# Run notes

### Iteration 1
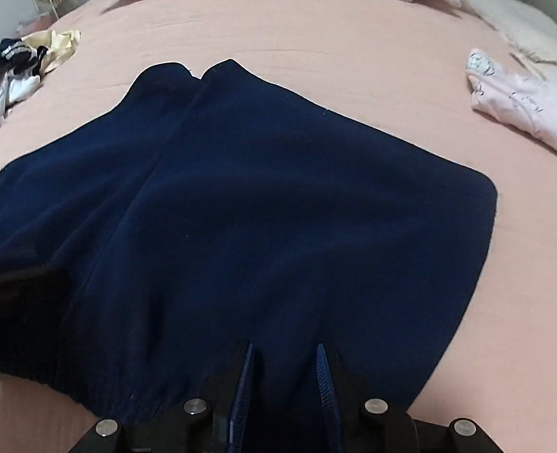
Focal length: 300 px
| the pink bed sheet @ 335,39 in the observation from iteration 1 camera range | 32.8 cm |
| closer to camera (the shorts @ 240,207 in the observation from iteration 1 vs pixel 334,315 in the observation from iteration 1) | pixel 334,315 in the observation from iteration 1 |

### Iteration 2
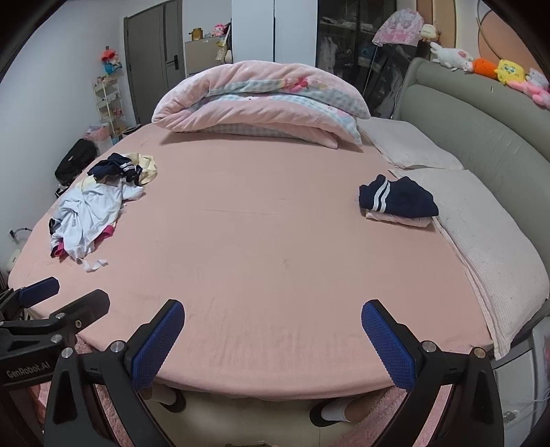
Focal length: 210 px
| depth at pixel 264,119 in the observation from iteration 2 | 70.2 cm |
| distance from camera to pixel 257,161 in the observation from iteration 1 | 18.6 cm |
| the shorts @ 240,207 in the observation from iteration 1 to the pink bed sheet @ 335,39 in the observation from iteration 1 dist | 30.1 cm |
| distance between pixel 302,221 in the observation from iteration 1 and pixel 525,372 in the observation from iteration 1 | 17.9 cm |
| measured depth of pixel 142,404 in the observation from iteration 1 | 11.8 cm |
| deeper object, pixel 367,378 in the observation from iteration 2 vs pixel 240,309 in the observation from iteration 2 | pixel 240,309 in the observation from iteration 2 |
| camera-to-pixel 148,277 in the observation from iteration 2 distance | 35.8 cm |
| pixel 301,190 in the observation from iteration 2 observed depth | 55.3 cm |
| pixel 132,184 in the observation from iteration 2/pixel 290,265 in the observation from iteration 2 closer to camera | pixel 290,265 in the observation from iteration 2 |
